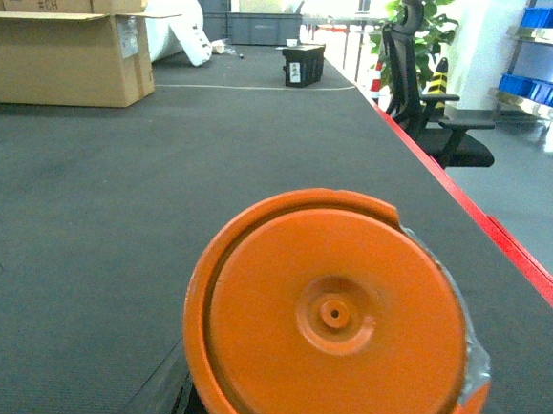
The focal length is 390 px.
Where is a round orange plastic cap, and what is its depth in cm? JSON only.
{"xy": [325, 326], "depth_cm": 6.5}
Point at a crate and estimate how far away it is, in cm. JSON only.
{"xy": [303, 67], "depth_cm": 145.0}
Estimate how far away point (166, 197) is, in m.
0.65
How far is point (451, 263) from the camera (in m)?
0.50
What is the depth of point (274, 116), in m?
1.11
